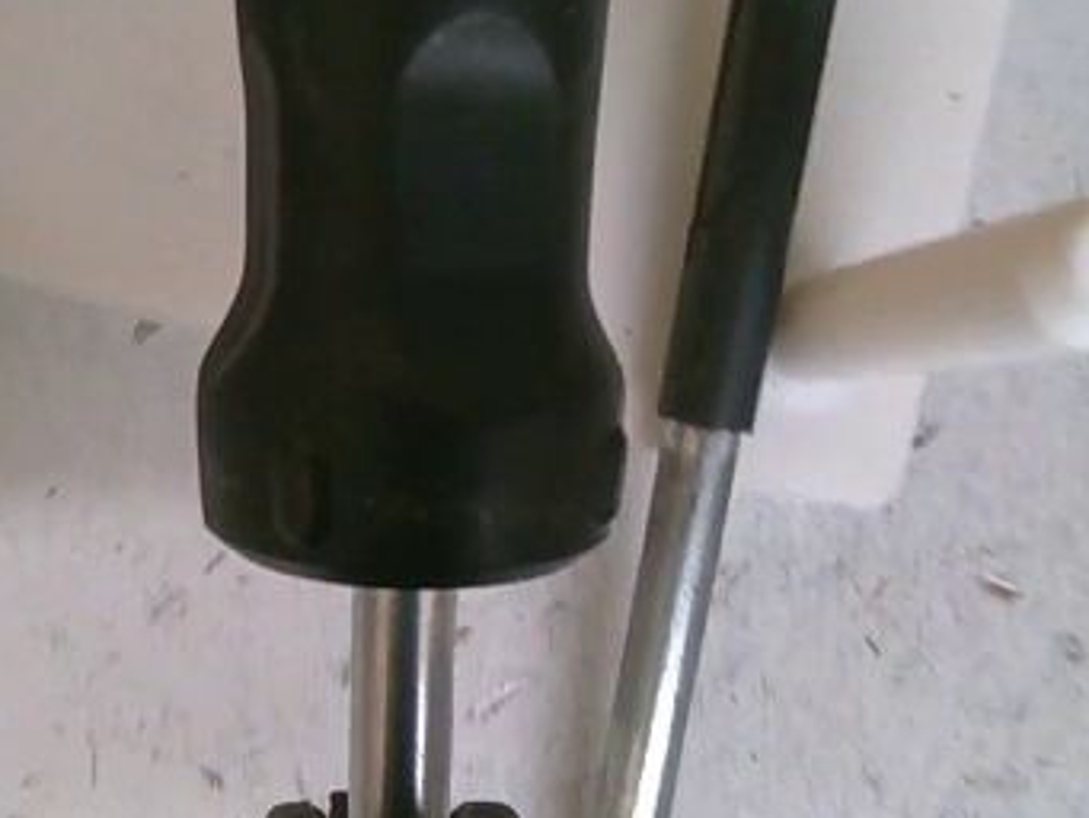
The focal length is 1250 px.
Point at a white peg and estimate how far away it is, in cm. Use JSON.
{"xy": [1061, 279], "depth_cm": 10.7}
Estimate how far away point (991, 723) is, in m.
0.18
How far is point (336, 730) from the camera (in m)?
0.17
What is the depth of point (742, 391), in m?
0.15
